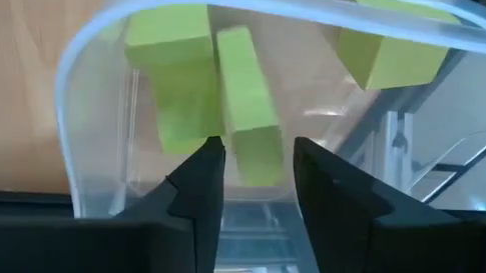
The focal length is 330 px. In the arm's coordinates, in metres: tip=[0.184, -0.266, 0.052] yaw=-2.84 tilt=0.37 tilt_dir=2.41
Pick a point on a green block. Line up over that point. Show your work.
Green block: at (251, 112)
Spot straight below the gripper: (253, 153)
Error right in the picture ≈ -0.001 m
Error up in the picture ≈ 0.017 m
Picture right, in the arm's axes = (cos(yaw), sin(yaw)) = (cos(-2.84), sin(-2.84)) = (-0.955, -0.297)
Picture up, in the arm's axes = (-sin(yaw), cos(yaw)) = (0.297, -0.955)
Move = error right × picture right + error up × picture up = -0.001 × (-0.955, -0.297) + 0.017 × (0.297, -0.955) = (0.006, -0.016) m
Goal = tip + move = (0.184, -0.266) + (0.006, -0.016) = (0.190, -0.282) m
Distance to move = √(0.006² + (-0.016)²) = 0.017 m
Lined up already (within 0.02 m)? 0.017 < 0.02, so yes
